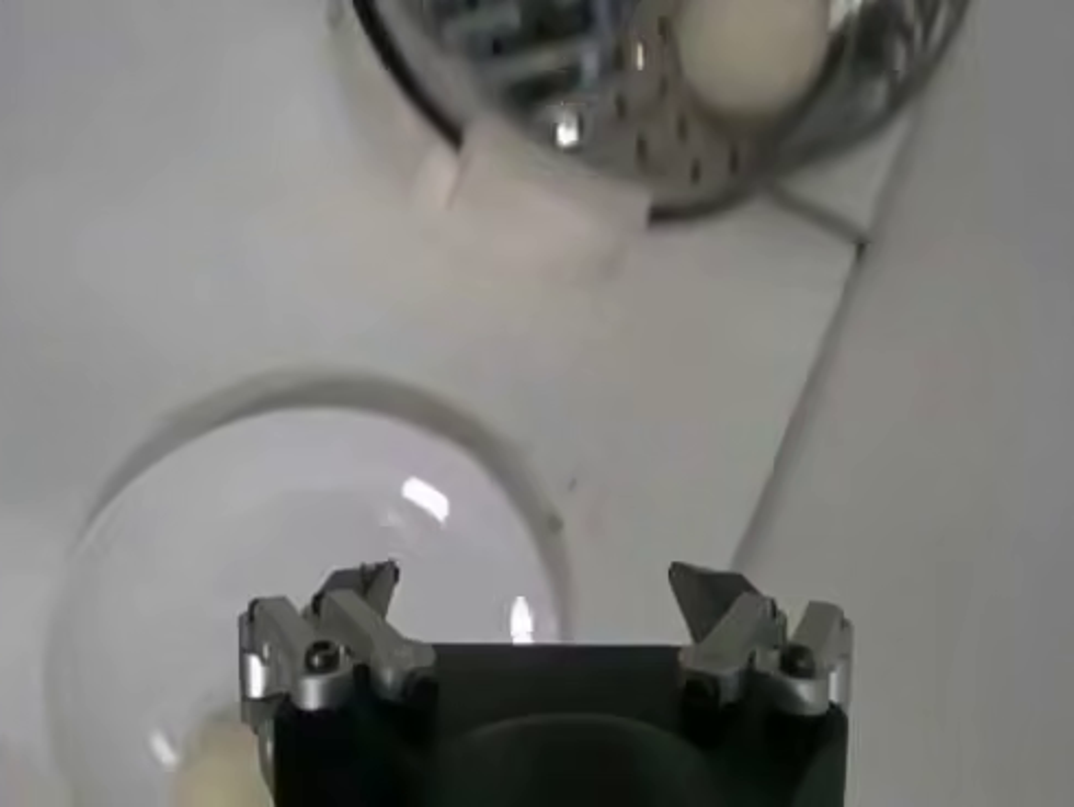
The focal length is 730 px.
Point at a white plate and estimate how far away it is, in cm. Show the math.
Position in the image: (305, 492)
Endpoints: (46, 676), (499, 486)
Span in the image = sqrt((499 - 46)^2 + (676 - 486)^2) = 491 px
True span ≈ 29.1 cm
Depth = focal length * true span / span in the image = 730 * 29.1 / 491 = 43.3 cm
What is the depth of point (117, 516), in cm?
42.0
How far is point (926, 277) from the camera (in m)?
0.597
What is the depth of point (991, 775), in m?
0.626
